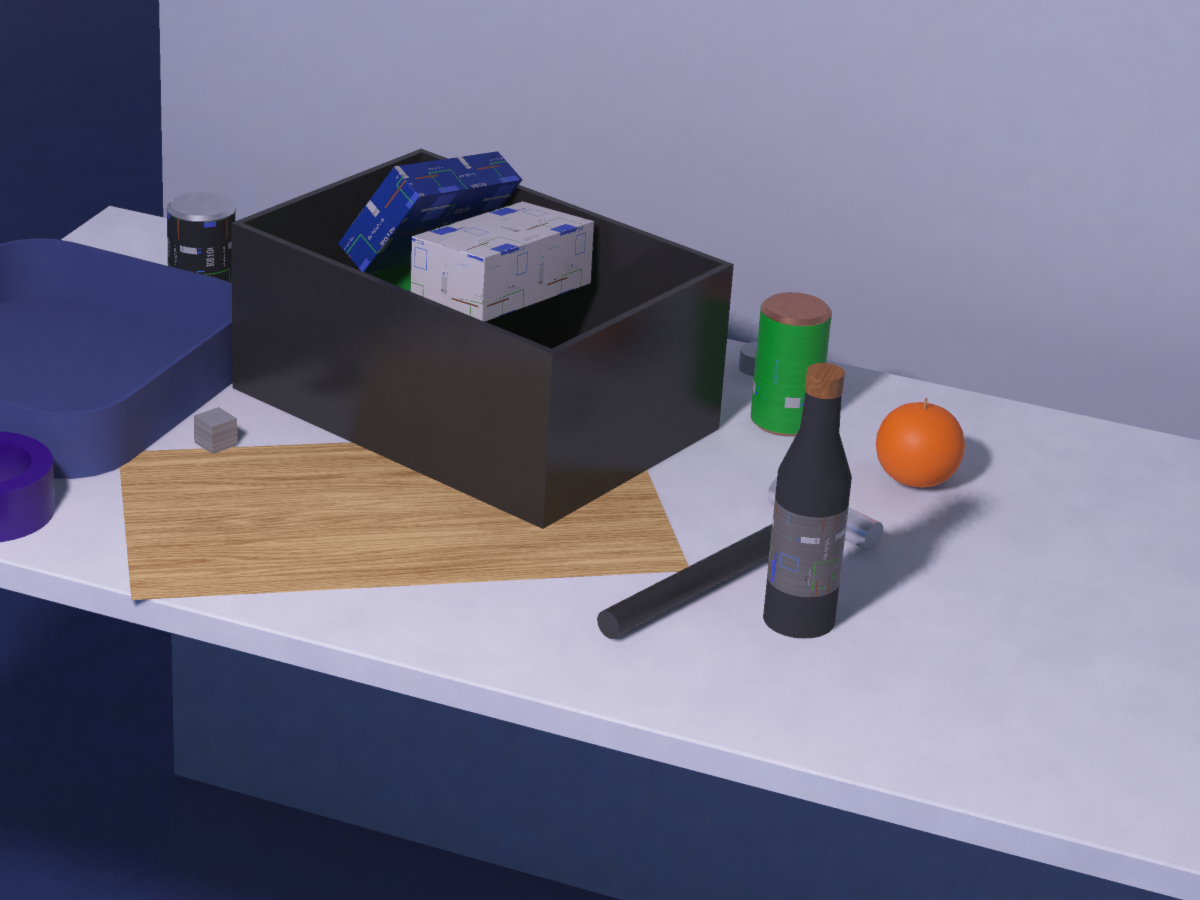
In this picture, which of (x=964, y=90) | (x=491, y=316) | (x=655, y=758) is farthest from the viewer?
(x=964, y=90)

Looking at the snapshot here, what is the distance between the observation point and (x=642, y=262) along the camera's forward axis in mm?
2535

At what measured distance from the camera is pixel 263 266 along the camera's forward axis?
2.484 metres

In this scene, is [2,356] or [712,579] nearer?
[712,579]

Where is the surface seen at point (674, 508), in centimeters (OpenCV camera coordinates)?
(6.6, 5.2, 242.0)

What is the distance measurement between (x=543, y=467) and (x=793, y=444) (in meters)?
0.260

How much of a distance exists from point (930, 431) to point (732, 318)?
48.3 cm

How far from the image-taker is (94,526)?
2333mm

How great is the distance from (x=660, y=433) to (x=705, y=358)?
0.082 m

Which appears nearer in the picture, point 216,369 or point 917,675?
point 917,675

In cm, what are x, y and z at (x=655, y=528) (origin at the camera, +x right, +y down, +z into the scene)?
(4.9, 6.9, 238.5)

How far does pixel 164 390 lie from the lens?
2463mm

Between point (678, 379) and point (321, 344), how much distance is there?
0.325 metres

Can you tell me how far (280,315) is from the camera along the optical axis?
2.493m

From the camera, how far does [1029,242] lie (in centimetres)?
272.0

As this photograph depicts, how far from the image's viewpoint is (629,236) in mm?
2534

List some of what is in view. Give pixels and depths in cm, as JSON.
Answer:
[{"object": "box", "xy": [425, 205], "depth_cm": 247.8}]

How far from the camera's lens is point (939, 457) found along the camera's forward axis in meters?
2.438
